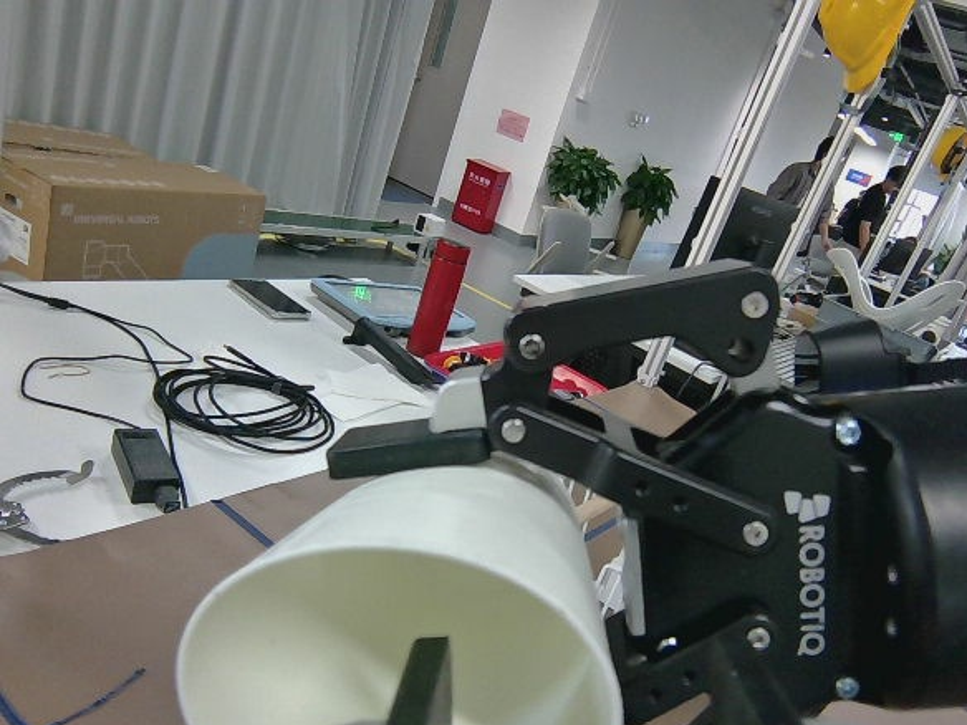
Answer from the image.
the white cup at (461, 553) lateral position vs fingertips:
left by 0.024 m
